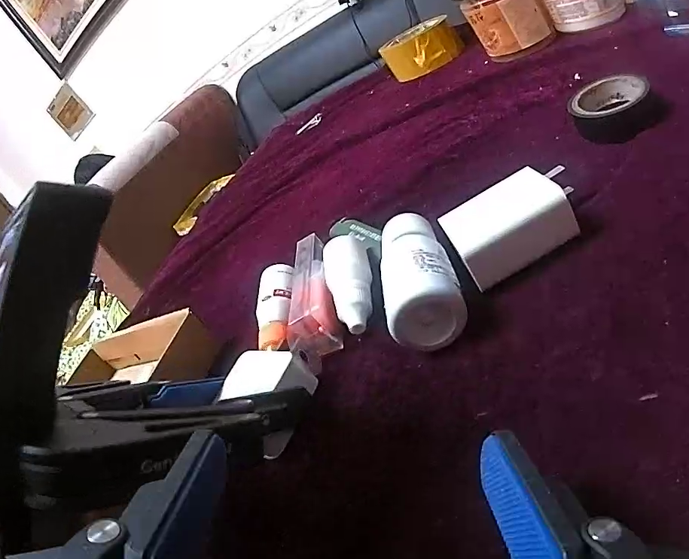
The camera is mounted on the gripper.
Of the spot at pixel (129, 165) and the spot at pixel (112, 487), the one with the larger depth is the spot at pixel (129, 165).
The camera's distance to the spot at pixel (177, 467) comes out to 9.3 cm.
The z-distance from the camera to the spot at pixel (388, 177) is 37.5 cm.
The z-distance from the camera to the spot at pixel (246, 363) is 24.2 cm.
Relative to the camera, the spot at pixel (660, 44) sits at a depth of 27.5 cm.
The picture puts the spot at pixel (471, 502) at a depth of 13.9 cm.
